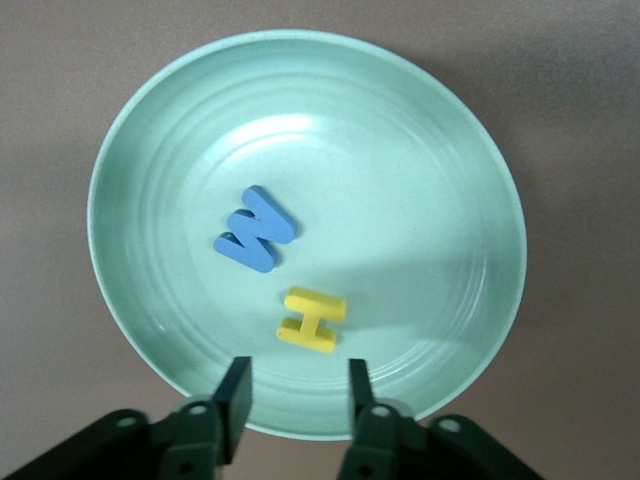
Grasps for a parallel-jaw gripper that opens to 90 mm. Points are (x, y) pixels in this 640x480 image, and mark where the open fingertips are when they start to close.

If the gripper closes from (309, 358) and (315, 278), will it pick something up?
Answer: Yes

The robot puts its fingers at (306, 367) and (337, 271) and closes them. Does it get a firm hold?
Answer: Yes

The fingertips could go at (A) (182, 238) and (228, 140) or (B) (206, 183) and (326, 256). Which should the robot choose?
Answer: B

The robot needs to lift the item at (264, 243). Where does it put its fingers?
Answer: [[217, 285], [298, 163]]

